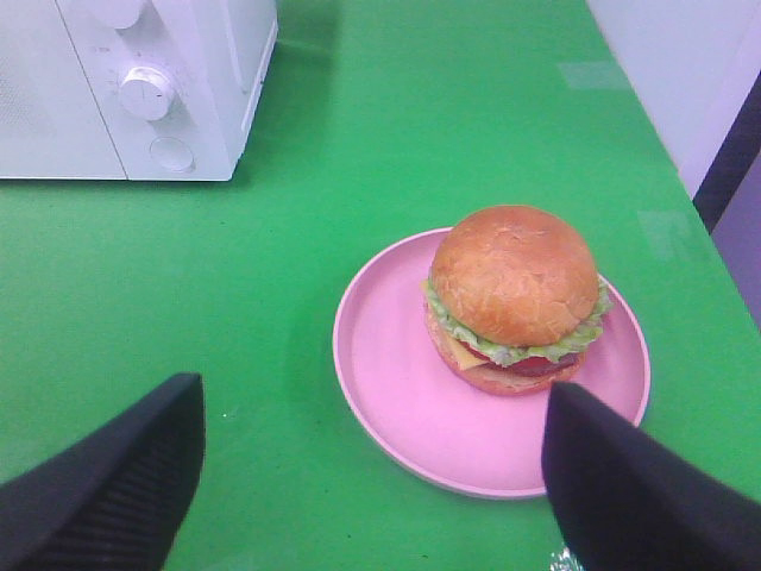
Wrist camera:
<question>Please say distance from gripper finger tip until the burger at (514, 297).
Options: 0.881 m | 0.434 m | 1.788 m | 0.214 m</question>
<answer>0.214 m</answer>
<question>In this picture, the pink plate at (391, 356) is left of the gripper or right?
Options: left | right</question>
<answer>right</answer>
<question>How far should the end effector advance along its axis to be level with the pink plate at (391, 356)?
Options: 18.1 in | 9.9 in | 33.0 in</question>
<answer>9.9 in</answer>
